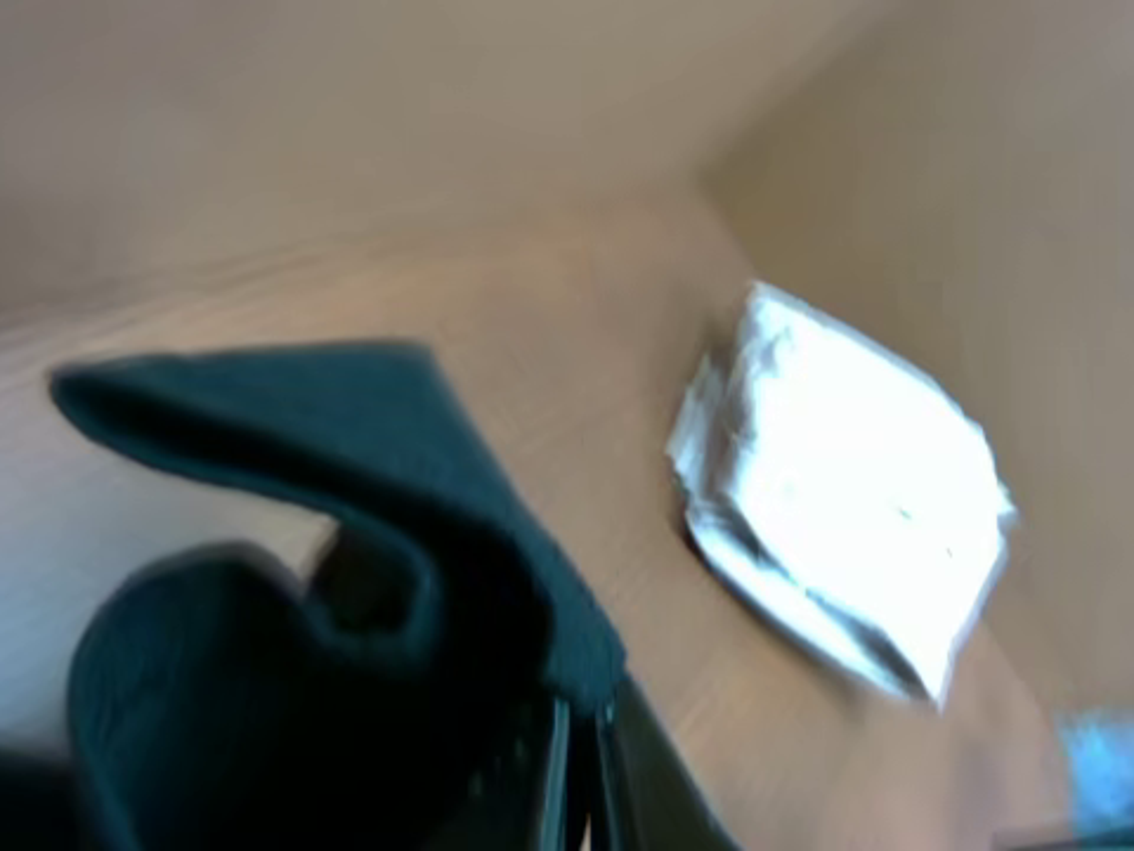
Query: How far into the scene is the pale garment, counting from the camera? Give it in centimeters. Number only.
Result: 60.0
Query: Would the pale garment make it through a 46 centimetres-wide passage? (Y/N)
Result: Y
